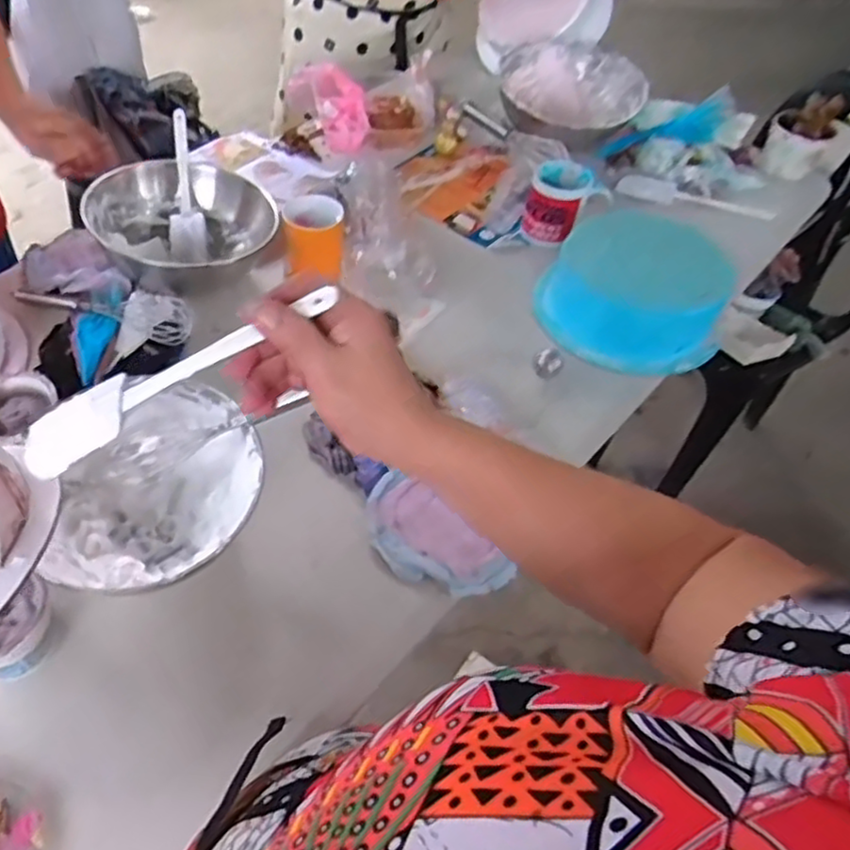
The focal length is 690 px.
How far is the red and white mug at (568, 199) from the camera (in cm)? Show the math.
Edge pixels: (590, 168), (524, 237)
True span ~ 14.0 cm
Apparent span = sqrt((590 - 524)**2 + (237 - 168)**2) = 95 px
Distance = focal length * true span / apparent span = 690 * 14.0 / 95 = 101.7 cm
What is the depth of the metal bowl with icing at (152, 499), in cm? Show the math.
Edge pixels: (47, 581), (238, 406)
True span ~ 26.0 cm
Apparent span = sqrt((238 - 47)**2 + (581 - 406)**2) = 259 px
Distance = focal length * true span / apparent span = 690 * 26.0 / 259 = 69.3 cm
